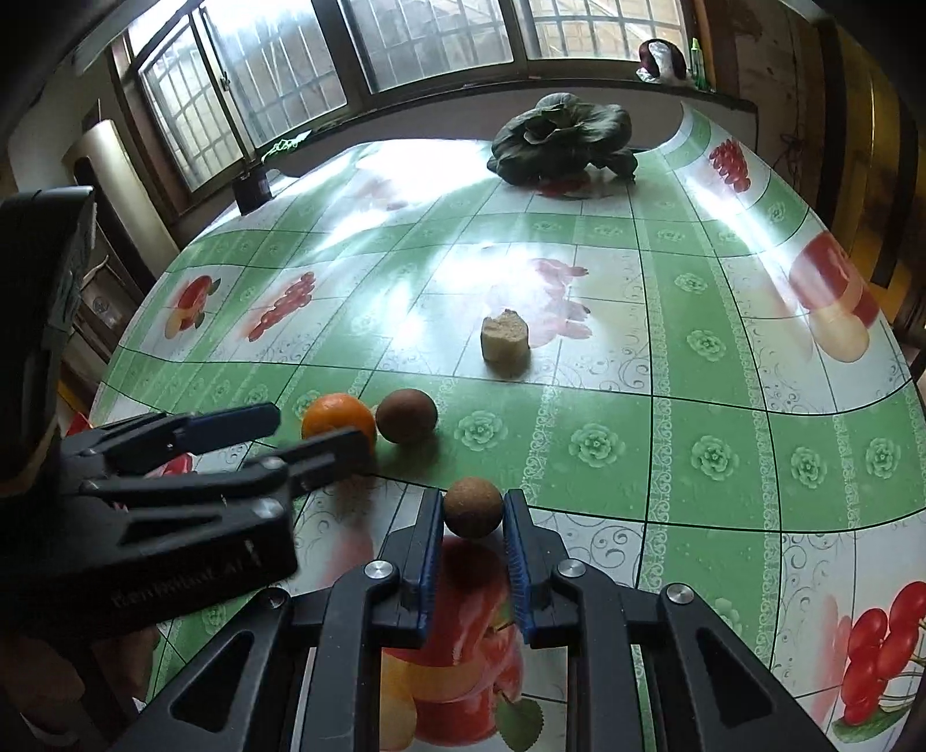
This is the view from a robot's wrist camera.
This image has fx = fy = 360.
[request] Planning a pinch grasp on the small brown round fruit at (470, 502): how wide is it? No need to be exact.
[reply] 2 centimetres
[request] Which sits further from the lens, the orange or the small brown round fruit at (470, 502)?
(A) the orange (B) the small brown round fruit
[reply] A
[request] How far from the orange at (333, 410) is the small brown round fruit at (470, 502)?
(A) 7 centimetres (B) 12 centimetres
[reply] A
